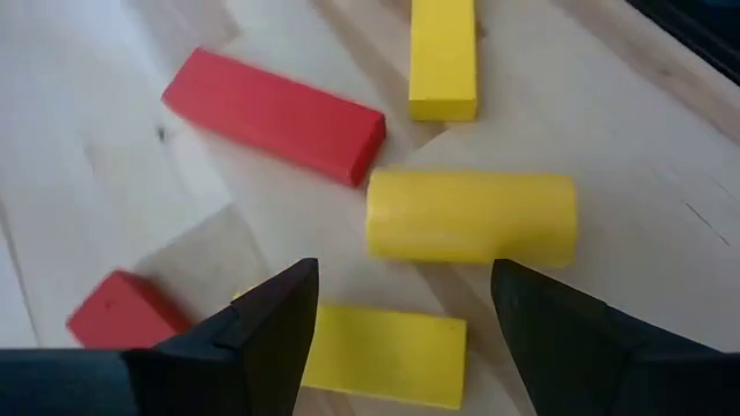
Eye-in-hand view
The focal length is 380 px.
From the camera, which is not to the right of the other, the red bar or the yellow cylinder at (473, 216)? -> The red bar
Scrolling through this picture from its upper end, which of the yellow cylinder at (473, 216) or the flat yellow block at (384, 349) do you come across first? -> The yellow cylinder
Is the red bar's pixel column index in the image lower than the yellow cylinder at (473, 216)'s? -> Yes
